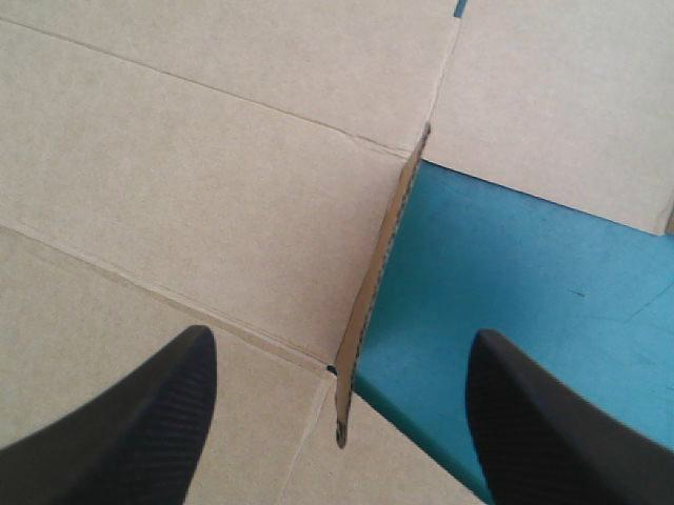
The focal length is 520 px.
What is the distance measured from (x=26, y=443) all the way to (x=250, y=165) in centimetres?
18.1

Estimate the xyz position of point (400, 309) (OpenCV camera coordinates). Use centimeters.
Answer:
(2.9, 3.6, 22.8)

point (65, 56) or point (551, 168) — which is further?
point (65, 56)

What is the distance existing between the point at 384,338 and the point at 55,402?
0.574 feet

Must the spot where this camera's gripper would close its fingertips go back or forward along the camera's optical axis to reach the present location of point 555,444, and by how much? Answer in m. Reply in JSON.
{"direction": "back", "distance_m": 0.044}

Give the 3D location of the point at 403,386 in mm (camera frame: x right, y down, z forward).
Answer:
(30, 69, 228)

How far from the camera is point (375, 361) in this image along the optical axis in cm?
23.1

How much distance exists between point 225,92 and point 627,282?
191mm

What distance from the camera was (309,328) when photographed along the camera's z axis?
9.31 inches

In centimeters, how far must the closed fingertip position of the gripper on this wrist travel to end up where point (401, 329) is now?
11.0

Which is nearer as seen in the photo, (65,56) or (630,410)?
(630,410)

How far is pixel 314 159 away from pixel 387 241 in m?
0.050

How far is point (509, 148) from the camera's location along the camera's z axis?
21.5cm

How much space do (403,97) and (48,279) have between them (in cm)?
20.1

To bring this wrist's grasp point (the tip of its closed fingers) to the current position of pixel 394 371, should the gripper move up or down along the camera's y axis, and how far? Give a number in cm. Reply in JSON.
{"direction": "down", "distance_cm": 3.1}

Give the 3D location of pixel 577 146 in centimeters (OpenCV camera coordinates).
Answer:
(9.6, -3.2, 20.9)

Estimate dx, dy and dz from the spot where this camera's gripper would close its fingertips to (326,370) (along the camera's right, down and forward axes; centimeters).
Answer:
(-0.5, 3.2, 11.2)

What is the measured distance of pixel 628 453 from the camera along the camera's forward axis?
0.238 ft

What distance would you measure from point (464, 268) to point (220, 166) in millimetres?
122

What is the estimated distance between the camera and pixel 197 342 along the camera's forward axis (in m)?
0.107

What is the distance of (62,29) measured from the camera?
268 mm

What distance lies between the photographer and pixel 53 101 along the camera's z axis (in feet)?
0.885

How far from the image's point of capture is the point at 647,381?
20.5 centimetres

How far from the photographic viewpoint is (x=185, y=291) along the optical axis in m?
0.251
